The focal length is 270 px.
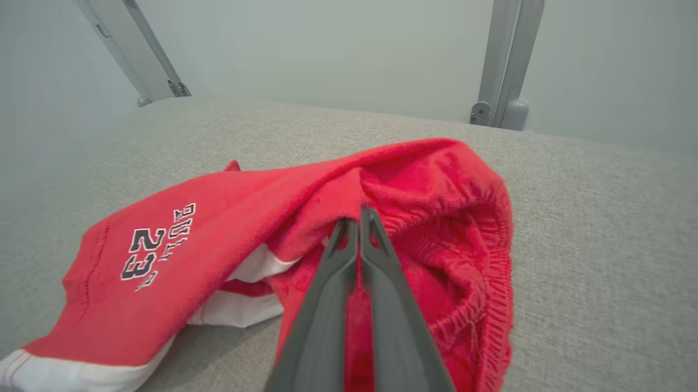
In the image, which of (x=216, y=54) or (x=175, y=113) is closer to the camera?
(x=175, y=113)

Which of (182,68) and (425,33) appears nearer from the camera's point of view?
(425,33)

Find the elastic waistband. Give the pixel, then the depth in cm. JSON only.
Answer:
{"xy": [480, 229], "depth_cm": 13.8}

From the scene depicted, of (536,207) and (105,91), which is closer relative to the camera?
(536,207)

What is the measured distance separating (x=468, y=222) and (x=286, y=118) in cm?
25.4

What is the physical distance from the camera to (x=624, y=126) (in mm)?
433

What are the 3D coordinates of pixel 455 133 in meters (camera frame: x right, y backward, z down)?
(0.103, -0.258, -0.059)

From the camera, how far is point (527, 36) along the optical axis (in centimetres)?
42.2

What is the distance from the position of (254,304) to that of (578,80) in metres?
0.57

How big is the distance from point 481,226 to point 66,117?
973 mm

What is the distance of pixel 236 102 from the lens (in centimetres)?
39.4

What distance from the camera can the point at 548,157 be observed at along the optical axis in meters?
0.21

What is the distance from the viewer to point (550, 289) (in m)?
0.14

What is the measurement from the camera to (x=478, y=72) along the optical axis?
47.5 cm

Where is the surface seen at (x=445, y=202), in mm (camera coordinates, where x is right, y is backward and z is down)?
(46, -125, 4)

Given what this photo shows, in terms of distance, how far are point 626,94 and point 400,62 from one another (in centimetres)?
37.1

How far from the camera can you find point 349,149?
25.0 cm

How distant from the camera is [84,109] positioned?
0.69 m
